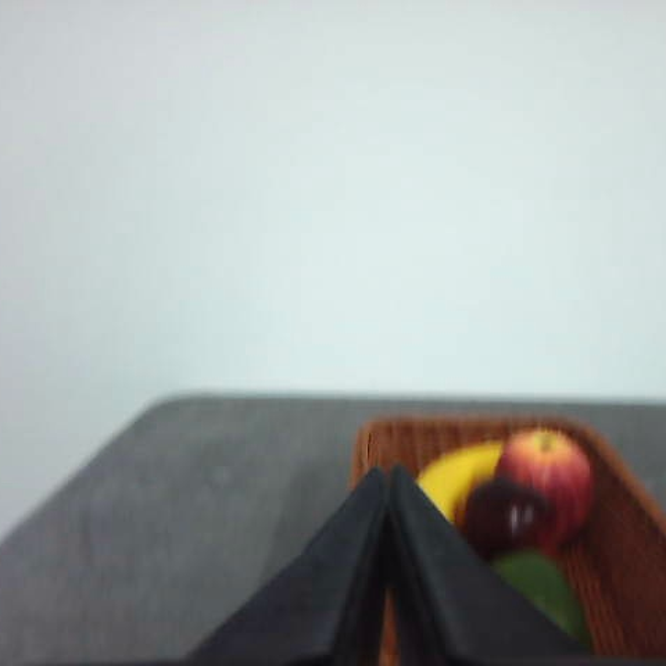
Turning the image 90 degrees counterclockwise, in which half would the wicker basket near column 656, row 555 land, bottom or top?
Options: top | bottom
top
Which side edge of the image, left or right, would the avocado near column 545, row 590 reach first if pushed sideways along the shortest route out?
Options: right | left
right
Sweeping your gaze up the frame from its lower edge, which would you notice first, the avocado near column 545, row 590 or the banana near column 458, row 477?
Options: the avocado | the banana
the avocado
Which way should the wicker basket near column 656, row 555 be pushed to move it toward the nearest side edge of the photo, left or right?
Options: left | right
right
If I slice the image with a vertical cut through the gripper, which piece, right or left, would not contain the banana near column 458, row 477?
Options: right | left
left
